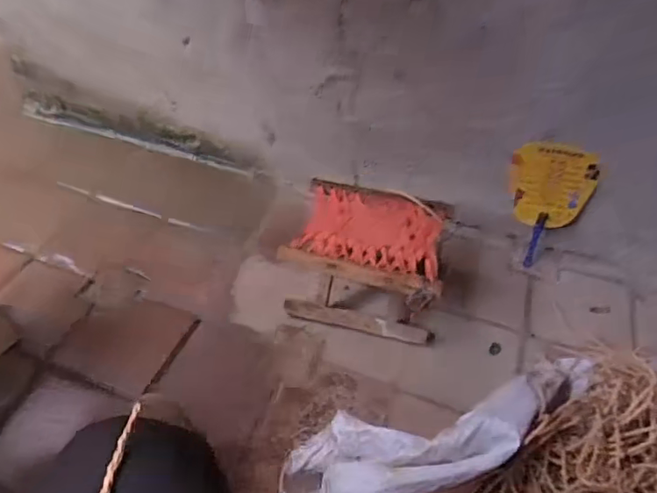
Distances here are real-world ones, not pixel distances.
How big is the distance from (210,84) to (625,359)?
39.30 inches

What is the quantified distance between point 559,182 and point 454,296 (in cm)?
34.2

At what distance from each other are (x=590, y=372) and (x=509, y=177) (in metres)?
0.42

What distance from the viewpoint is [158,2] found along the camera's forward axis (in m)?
1.14

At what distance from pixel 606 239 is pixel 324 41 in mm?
768

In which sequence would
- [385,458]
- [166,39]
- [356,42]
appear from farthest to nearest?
[166,39] > [356,42] > [385,458]

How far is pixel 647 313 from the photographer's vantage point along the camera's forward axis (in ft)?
3.74

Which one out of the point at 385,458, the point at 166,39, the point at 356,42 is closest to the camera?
the point at 385,458

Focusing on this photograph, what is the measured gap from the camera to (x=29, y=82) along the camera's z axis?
58.96 inches

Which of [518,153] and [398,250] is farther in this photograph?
[518,153]

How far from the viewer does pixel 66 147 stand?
146.6 cm

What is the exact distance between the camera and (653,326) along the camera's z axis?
111.6cm

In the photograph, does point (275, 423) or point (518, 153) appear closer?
point (275, 423)

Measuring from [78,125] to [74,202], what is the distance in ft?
0.96

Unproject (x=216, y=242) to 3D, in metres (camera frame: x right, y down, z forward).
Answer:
(-0.265, -0.009, 1.287)

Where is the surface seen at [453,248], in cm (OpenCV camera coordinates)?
(28.7, 0.5, 124.6)

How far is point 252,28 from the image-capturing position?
109.8 centimetres

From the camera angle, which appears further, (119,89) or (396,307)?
(119,89)

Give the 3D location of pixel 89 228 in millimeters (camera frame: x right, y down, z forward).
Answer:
(-571, -43, 1298)

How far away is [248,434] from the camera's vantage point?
93.1cm

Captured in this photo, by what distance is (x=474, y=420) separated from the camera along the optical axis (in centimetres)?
78.8

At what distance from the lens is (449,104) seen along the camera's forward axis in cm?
108.3

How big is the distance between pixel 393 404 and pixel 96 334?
581 mm
